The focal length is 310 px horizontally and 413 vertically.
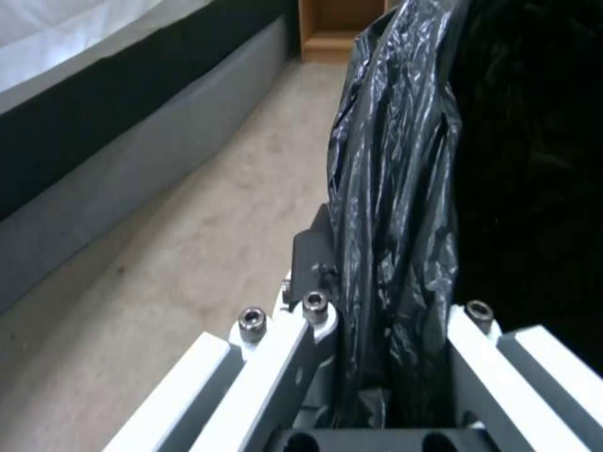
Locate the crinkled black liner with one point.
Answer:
(392, 239)

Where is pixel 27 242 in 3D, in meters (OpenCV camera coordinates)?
(-0.553, 0.021, 0.614)

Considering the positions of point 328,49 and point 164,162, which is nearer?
point 164,162

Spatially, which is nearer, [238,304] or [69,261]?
[238,304]

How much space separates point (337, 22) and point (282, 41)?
1.240 feet

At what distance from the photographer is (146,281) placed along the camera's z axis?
63.1cm

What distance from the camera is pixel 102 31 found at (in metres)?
0.561

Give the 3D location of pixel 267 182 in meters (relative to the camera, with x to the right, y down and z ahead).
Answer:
(-0.089, -0.091, 0.823)

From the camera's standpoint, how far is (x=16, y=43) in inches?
17.51

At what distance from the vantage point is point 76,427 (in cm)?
45.7

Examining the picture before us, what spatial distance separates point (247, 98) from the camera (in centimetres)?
108.4

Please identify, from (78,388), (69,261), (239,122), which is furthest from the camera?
(239,122)

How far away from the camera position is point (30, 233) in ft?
2.011

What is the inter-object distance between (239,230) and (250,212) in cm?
5.4

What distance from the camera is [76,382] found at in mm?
503

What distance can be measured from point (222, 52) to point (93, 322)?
0.678 meters

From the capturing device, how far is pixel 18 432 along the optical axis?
1.512 feet

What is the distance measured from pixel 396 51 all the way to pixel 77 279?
761 millimetres
